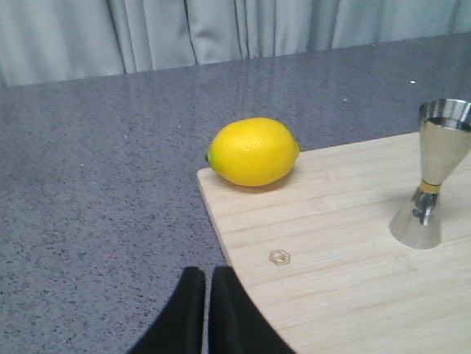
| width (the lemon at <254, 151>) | 7.6 centimetres |
